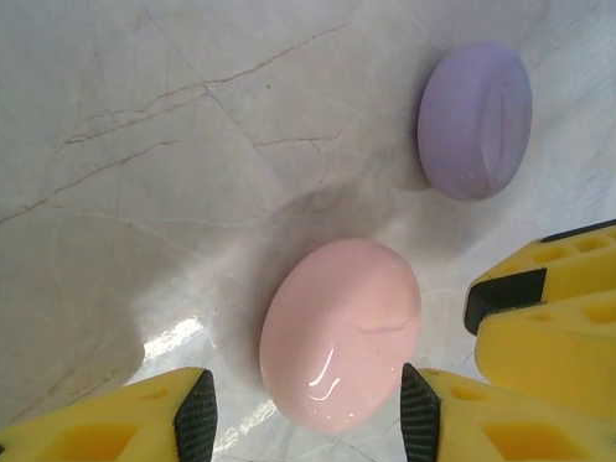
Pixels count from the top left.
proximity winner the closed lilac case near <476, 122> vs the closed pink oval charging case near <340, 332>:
The closed pink oval charging case.
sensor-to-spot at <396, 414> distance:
7.0 in.
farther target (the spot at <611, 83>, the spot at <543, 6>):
The spot at <611, 83>.
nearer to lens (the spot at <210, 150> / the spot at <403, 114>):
The spot at <210, 150>.
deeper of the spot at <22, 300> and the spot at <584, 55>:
The spot at <584, 55>.
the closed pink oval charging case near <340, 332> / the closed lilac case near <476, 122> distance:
2.9 in.
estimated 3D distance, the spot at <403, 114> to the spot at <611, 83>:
8.1 in.
